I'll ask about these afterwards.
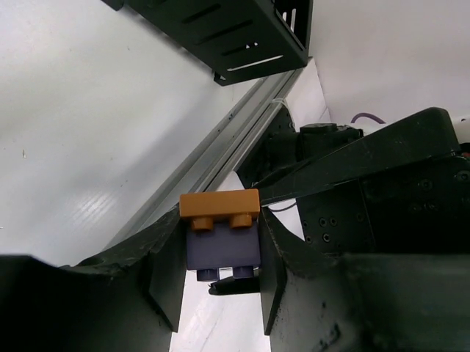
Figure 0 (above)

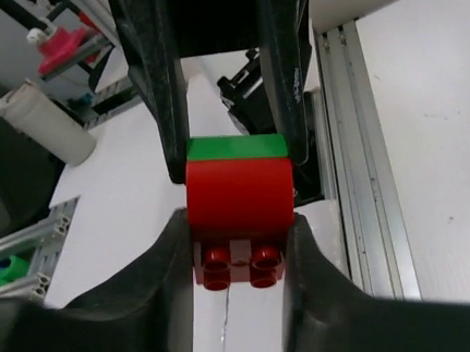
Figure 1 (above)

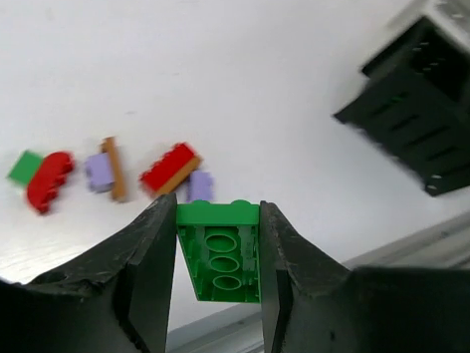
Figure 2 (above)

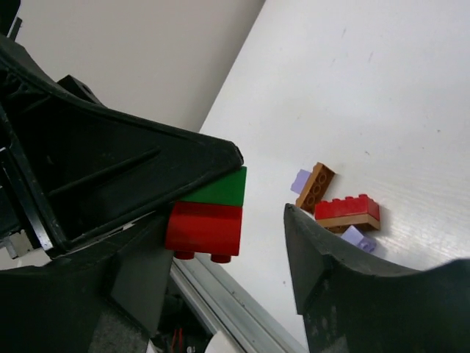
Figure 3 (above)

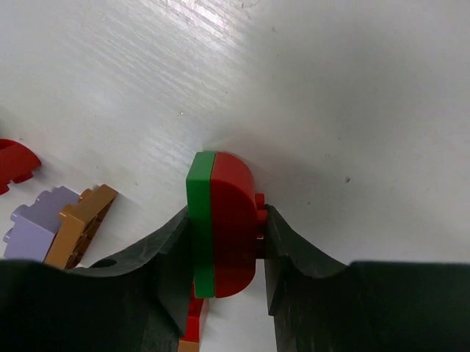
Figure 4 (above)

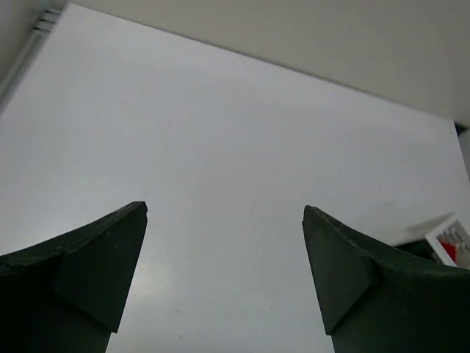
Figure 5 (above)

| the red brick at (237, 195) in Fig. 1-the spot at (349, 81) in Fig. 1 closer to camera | The red brick at (237, 195) in Fig. 1 |
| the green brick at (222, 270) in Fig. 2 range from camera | 0.166 metres |
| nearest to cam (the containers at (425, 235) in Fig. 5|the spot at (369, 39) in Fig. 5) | The containers at (425, 235) in Fig. 5 |
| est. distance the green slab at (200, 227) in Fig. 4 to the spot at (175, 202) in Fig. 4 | 0.042 metres |
